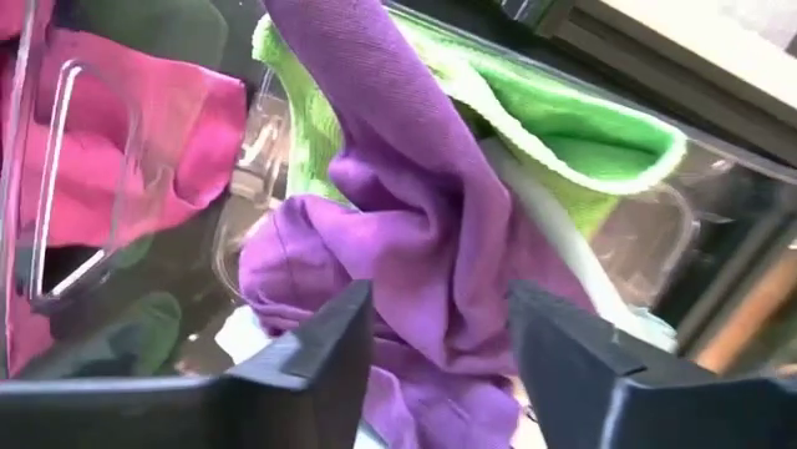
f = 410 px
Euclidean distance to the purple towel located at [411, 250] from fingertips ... 2 cm
